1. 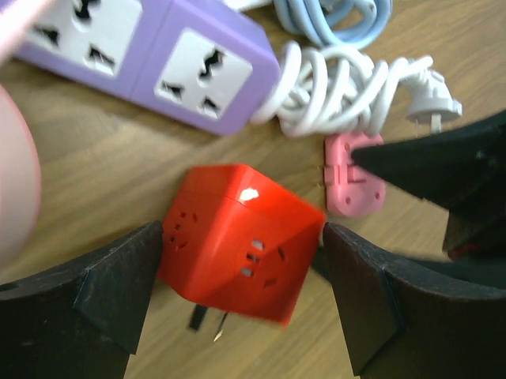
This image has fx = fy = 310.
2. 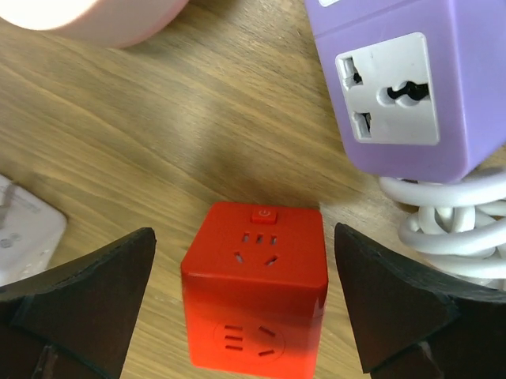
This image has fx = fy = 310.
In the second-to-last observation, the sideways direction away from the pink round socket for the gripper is right.
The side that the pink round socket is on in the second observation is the left.
